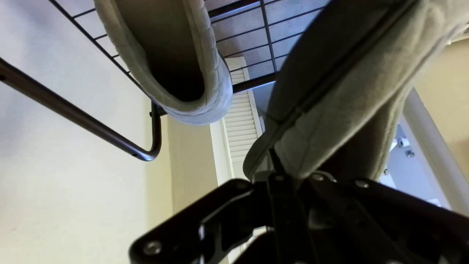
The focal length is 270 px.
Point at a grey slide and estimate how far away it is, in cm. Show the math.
Location: (158, 29)
Endpoints: (129, 69), (215, 39)
Size in pixels = √((215 − 129)² + (69 − 39)²) = 91 px
Actual size ≈ 8.9 cm
Depth = focal length × actual size / size in pixels = 270 × 8.9 / 91 = 26.4 cm
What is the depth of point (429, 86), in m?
1.174
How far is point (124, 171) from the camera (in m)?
0.875
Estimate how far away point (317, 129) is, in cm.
12.5
